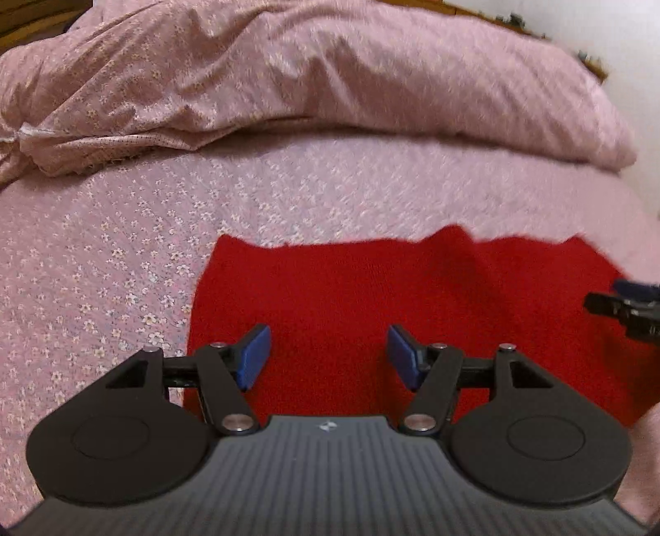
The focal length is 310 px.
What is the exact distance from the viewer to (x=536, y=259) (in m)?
0.27

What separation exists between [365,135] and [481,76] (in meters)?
0.22

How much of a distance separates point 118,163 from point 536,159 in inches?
26.92

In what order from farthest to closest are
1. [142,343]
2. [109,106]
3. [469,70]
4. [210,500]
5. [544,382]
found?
[469,70], [109,106], [142,343], [544,382], [210,500]

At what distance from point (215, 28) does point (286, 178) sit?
0.24 meters

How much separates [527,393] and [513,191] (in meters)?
0.39

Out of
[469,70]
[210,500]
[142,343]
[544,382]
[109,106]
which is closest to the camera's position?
[210,500]

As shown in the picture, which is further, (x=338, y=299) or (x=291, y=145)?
(x=291, y=145)

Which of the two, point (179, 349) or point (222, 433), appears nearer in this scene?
point (222, 433)

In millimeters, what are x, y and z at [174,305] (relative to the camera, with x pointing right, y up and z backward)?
(-122, -36, -220)

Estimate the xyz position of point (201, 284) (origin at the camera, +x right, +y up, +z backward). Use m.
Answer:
(-0.090, -0.017, -0.205)

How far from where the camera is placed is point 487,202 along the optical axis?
0.35 meters

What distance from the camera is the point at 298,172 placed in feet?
1.12

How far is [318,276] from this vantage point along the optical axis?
219 millimetres

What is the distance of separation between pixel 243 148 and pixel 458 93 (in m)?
0.32

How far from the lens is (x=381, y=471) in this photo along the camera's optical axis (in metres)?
0.05

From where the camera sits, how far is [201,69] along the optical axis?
32.8 centimetres

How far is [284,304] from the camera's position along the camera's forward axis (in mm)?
196

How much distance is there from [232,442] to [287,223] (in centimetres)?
25.0

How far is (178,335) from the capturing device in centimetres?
20.3

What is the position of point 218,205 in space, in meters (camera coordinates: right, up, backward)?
(-0.114, 0.056, -0.301)

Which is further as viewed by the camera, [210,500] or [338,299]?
[338,299]

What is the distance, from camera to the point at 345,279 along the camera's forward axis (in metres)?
0.22
